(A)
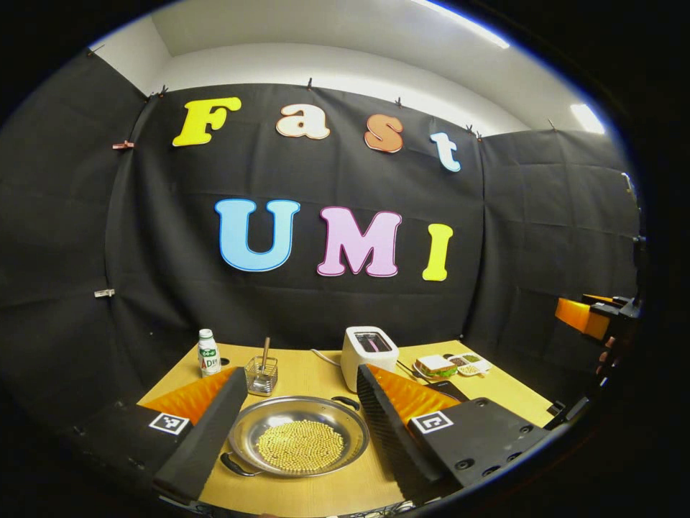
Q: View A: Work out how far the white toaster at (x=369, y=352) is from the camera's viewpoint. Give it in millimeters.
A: roughly 581 millimeters
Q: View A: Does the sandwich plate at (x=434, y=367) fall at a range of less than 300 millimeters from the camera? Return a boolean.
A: false
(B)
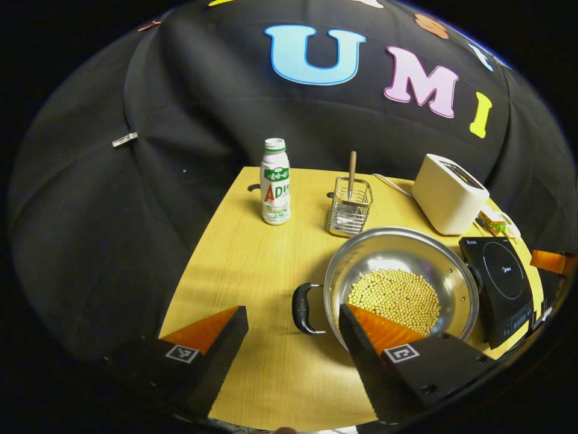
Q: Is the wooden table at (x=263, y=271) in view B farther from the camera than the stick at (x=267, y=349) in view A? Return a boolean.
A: false
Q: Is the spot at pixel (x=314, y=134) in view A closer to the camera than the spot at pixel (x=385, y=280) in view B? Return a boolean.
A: false
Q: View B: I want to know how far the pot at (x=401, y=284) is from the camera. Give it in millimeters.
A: roughly 295 millimeters
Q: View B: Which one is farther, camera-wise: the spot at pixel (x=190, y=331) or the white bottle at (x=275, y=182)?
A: the white bottle at (x=275, y=182)
